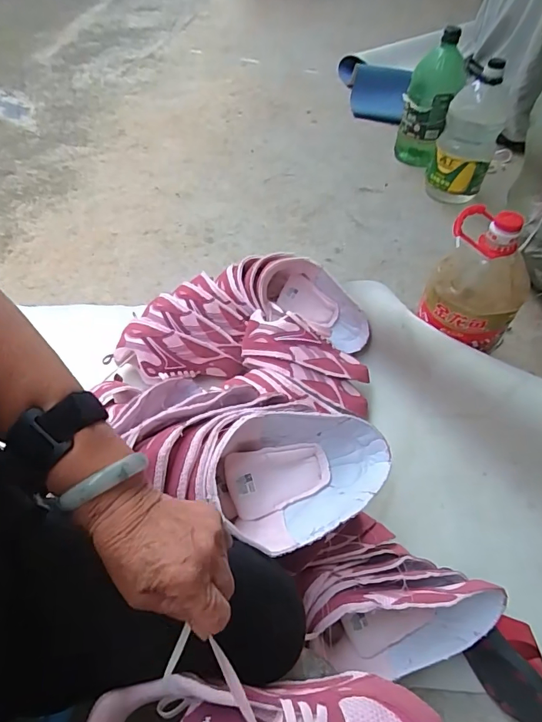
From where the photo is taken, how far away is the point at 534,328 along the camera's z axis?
1.071m

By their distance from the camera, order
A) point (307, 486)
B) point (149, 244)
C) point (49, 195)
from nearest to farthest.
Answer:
point (307, 486), point (149, 244), point (49, 195)

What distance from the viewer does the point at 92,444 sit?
0.935 ft

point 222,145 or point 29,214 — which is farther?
point 222,145

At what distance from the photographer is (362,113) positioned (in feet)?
5.845

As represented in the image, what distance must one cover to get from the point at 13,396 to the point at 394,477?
2.264ft

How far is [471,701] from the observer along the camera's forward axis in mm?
597

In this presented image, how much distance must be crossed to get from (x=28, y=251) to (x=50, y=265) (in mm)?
131

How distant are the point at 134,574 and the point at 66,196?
55.03 inches

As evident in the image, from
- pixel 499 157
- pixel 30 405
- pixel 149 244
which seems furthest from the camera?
pixel 499 157

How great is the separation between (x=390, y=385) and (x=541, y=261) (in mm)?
497

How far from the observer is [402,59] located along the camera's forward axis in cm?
211.4

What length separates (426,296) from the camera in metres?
0.846

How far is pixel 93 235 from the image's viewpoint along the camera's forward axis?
1273 mm

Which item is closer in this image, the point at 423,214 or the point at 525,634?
the point at 525,634

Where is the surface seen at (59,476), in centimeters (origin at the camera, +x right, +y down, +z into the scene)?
(-13.6, 7.4, 27.7)

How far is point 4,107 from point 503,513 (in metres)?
2.050

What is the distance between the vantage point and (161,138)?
164.4 centimetres

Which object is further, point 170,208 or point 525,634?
point 170,208

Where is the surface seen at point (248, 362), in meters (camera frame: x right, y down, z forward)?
(-0.042, 0.006, 0.848)

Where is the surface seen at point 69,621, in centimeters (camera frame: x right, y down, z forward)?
(-15.4, 19.9, 32.1)

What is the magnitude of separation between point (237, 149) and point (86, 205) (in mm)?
561

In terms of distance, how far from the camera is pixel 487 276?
0.768 metres
